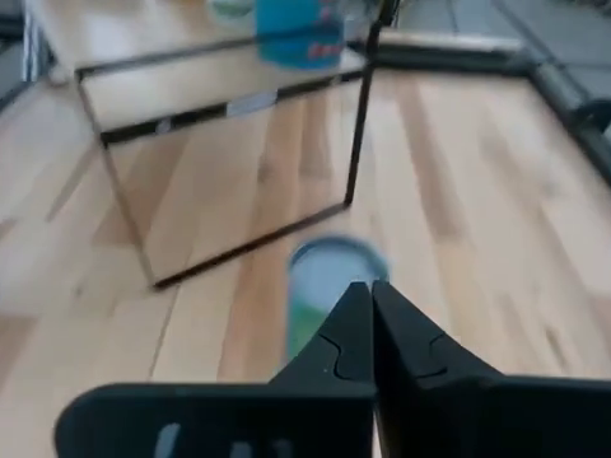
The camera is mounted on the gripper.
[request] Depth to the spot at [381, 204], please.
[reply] Approximately 42.7cm.
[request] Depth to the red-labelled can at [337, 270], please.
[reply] Approximately 26.0cm.
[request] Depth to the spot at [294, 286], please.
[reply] Approximately 24.7cm.
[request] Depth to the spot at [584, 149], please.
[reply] Approximately 50.7cm.
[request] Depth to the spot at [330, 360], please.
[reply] Approximately 6.3cm.
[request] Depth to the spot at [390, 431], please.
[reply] Approximately 7.6cm.
